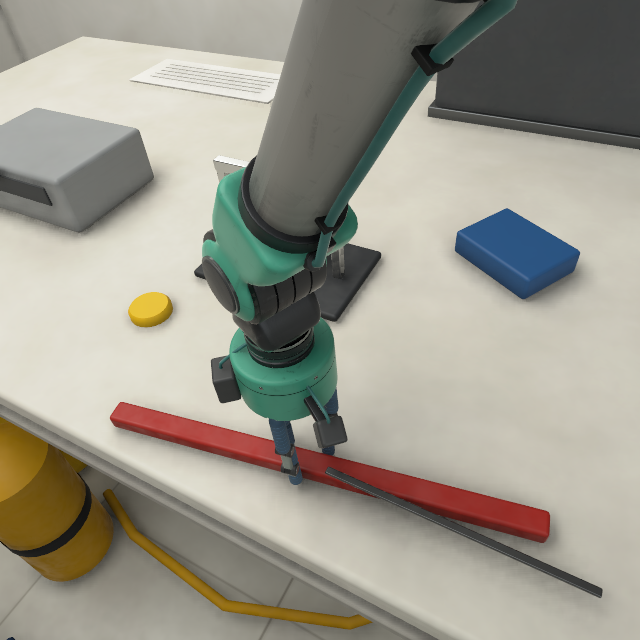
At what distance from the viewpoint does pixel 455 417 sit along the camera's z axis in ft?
2.271

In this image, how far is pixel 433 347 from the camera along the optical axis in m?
0.780

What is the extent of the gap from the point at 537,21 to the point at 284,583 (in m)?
1.401

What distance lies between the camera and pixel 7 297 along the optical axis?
3.046 feet

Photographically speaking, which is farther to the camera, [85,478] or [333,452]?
[85,478]

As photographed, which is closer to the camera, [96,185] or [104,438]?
[104,438]

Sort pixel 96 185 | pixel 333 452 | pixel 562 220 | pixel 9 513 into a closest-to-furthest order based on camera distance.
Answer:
pixel 333 452
pixel 562 220
pixel 96 185
pixel 9 513

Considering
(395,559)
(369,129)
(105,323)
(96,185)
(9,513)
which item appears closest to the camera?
(369,129)

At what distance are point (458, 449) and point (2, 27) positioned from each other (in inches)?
139.40

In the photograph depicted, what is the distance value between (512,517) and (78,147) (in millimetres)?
1004

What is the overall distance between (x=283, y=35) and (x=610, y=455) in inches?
85.87

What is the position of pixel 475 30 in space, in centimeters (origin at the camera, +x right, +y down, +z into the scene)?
(4.8, -9.0, 16.4)

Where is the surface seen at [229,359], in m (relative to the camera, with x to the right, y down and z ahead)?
(-0.088, 0.038, 0.516)

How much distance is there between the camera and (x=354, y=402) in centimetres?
72.0

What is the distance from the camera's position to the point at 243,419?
71.3 cm

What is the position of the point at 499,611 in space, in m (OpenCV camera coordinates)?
(0.179, 0.290, 0.529)

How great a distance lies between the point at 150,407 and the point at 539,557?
1.693 feet

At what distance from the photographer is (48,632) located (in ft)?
4.264

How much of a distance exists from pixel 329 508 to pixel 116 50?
181.0cm

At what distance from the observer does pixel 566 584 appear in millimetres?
543

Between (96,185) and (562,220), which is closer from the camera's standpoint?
(562,220)

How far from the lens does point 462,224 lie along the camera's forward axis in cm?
98.7

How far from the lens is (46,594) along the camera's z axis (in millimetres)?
1363
